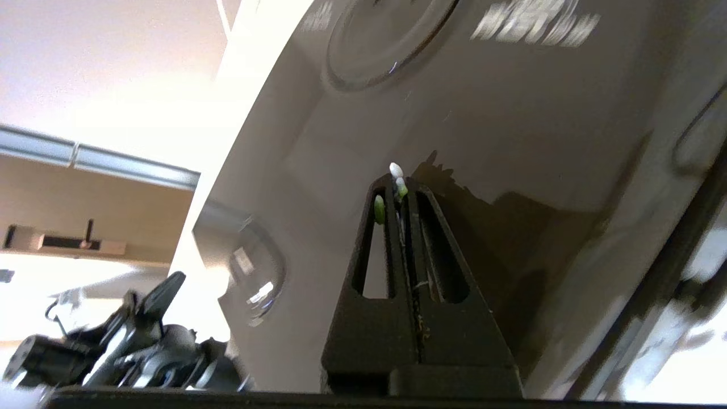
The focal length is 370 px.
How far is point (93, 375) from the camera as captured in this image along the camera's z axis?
1.463 feet

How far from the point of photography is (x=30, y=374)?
1.356 ft

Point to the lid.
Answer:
(483, 113)

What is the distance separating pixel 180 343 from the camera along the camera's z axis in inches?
19.27

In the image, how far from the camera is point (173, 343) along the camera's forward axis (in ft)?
1.585

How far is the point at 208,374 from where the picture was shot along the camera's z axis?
0.508 m

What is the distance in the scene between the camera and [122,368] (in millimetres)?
459
